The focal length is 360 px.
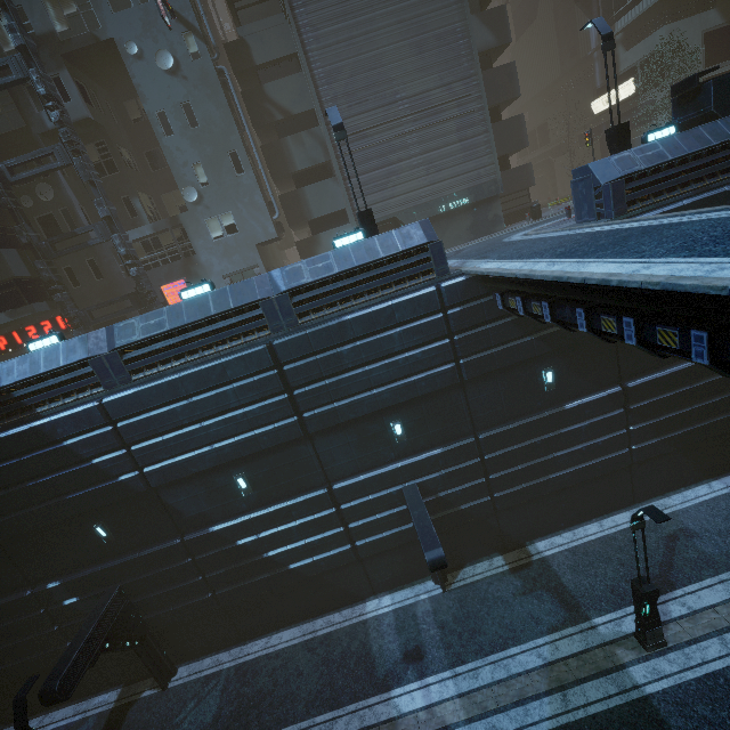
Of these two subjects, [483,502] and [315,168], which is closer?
[483,502]

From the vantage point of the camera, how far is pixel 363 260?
12.3m

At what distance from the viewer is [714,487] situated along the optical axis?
15.6 m

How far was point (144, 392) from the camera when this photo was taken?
1220 centimetres

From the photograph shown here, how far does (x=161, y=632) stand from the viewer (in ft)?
49.9

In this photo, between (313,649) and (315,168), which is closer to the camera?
(313,649)

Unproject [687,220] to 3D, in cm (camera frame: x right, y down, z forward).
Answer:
(748, -335, 847)

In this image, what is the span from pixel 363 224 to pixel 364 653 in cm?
1630

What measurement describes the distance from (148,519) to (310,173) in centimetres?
2160

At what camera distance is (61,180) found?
21031 millimetres

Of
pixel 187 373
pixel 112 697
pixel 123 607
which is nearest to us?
pixel 187 373

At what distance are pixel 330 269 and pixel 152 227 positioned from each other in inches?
635

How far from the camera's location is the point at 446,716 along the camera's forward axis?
11.2 m

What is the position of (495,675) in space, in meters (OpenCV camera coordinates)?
(4.23, 10.07, 11.82)

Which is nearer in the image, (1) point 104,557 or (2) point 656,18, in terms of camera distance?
(1) point 104,557

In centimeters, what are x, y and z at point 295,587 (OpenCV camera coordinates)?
(-289, 935, 1530)

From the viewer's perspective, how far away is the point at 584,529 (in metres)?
15.6

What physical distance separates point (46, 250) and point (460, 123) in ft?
79.9

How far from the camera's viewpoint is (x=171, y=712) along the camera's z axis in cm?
1398

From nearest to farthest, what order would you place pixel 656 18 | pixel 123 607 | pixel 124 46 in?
pixel 123 607, pixel 124 46, pixel 656 18

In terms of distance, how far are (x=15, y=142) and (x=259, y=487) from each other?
78.4ft

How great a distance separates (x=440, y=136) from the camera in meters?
21.1

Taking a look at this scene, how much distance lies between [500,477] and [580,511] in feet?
14.6
